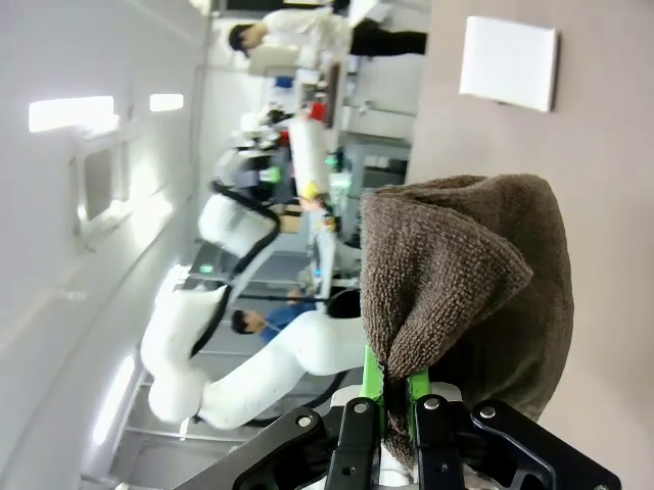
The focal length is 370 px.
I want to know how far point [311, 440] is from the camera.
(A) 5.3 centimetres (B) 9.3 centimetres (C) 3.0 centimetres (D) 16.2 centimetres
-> B
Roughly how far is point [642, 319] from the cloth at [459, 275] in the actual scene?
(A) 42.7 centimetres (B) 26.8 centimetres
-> B
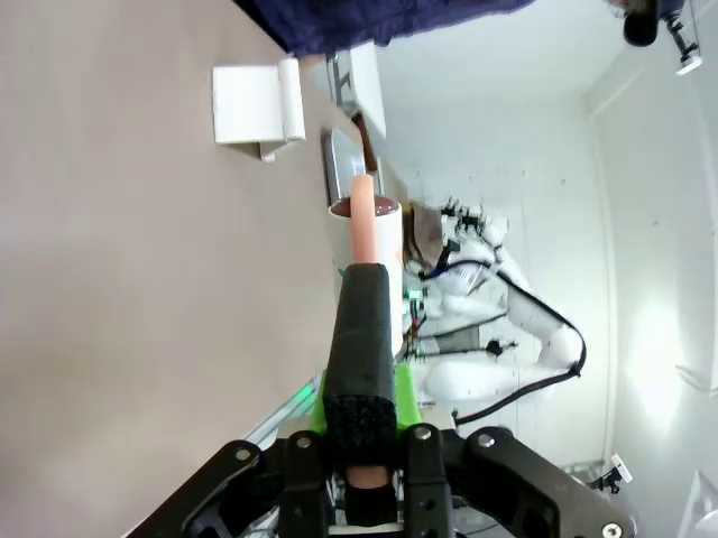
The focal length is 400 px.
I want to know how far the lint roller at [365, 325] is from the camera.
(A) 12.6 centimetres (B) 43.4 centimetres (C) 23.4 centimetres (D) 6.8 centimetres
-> A
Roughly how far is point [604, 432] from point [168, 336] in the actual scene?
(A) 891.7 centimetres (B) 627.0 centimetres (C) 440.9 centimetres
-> C
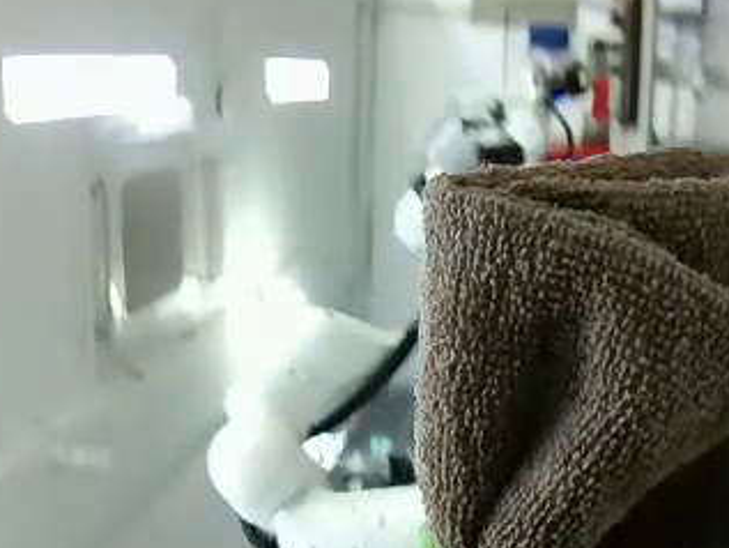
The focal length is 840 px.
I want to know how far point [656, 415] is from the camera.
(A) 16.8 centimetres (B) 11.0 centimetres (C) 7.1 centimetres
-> B
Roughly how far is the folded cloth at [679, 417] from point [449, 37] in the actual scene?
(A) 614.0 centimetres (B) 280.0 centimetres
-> A
